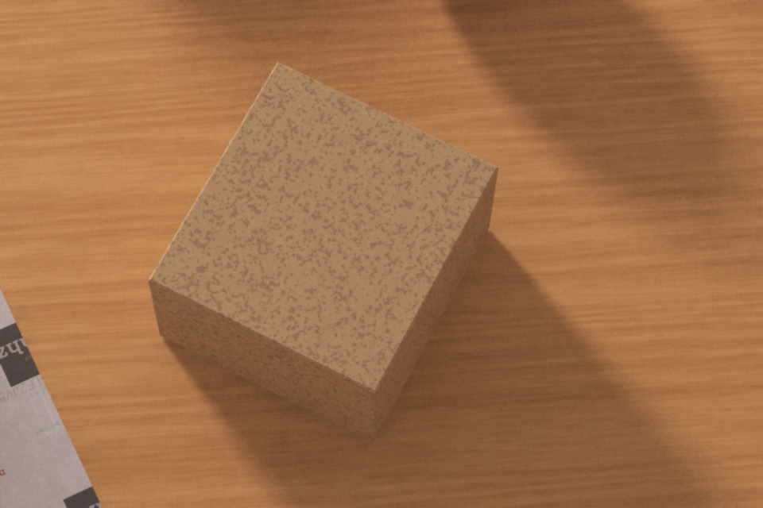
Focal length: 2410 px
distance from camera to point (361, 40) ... 41.7 inches.
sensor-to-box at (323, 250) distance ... 37.5 inches.
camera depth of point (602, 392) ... 39.5 inches.
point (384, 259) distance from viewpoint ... 37.4 inches.
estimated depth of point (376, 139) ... 38.1 inches.
